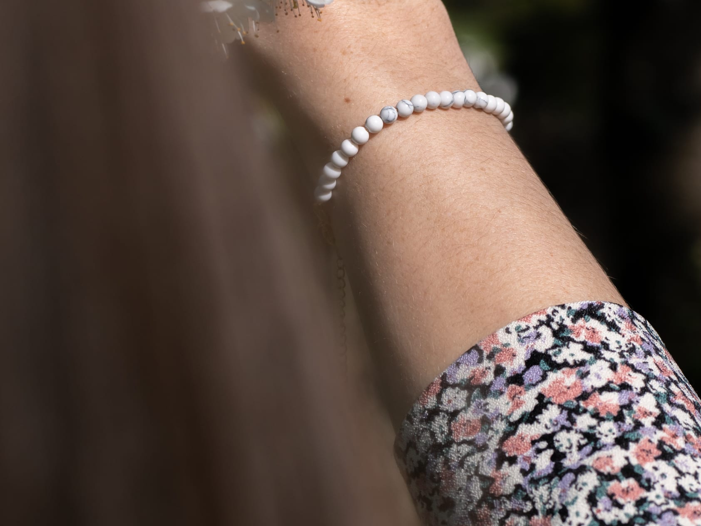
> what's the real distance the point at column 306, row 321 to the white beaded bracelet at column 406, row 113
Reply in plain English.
Looks like 11.7 cm.
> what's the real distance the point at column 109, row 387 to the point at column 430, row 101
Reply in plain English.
Looks like 15.9 cm.
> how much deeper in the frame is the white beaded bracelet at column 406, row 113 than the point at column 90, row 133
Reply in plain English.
11.9 cm.
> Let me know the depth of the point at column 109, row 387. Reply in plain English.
Around 24.4 cm.
